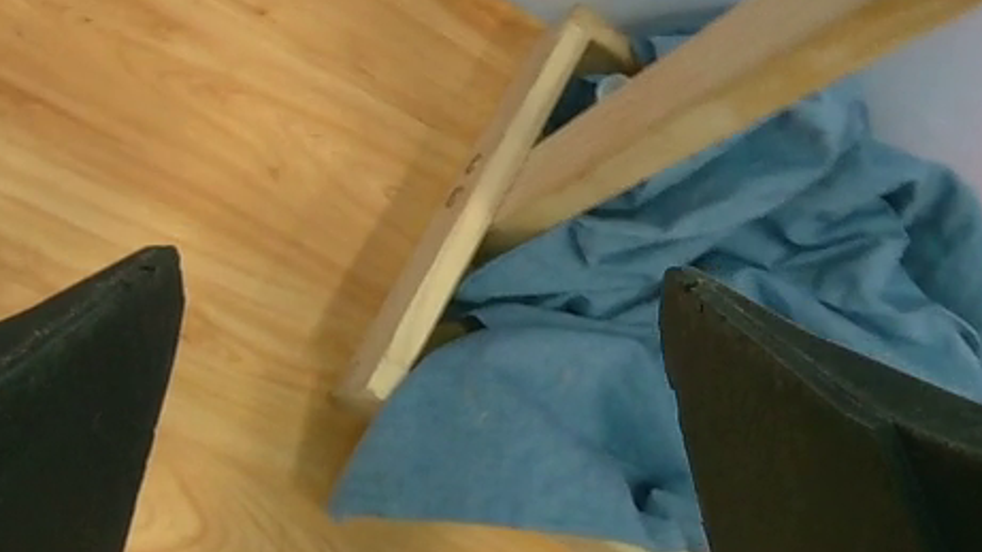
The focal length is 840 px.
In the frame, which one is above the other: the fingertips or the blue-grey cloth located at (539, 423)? The fingertips
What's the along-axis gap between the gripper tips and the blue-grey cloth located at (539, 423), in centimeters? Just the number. 6.1
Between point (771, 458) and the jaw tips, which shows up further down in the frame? Point (771, 458)
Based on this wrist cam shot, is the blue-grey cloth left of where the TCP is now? No
